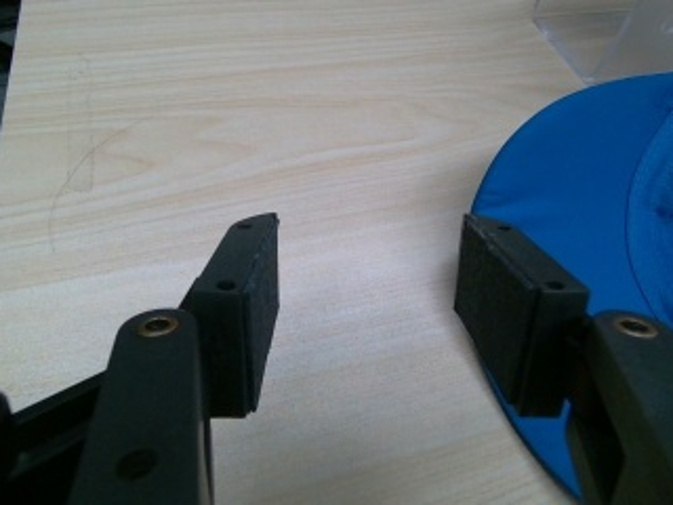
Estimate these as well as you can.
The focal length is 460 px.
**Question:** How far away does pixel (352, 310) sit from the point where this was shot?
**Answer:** about 15.6 centimetres

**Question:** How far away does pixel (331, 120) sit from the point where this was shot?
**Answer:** about 20.7 centimetres

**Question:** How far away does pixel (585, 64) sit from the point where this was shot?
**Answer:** about 24.4 centimetres

